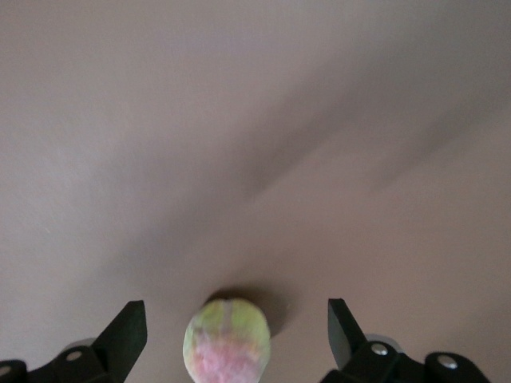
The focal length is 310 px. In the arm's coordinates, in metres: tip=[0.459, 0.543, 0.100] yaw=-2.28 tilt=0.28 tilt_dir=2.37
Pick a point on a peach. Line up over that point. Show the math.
Peach: at (227, 341)
Going straight down, the gripper lands at: (245, 215)
Gap right in the image ≈ -0.012 m
Gap up in the image ≈ -0.069 m
Image right, in the arm's axes = (cos(yaw), sin(yaw)) = (cos(-2.28), sin(-2.28)) = (-0.651, -0.759)
Image up, in the arm's axes = (-sin(yaw), cos(yaw)) = (0.759, -0.651)
Move = gap right × image right + gap up × image up = -0.012 × (-0.651, -0.759) + (-0.069) × (0.759, -0.651) = (-0.045, 0.054) m
Target = tip + move = (0.459, 0.543) + (-0.045, 0.054) = (0.414, 0.597) m
Distance to move = √((-0.045)² + 0.054²) = 0.070 m
Lined up to begin with (within 0.02 m)? 0.070 ≥ 0.02, so no
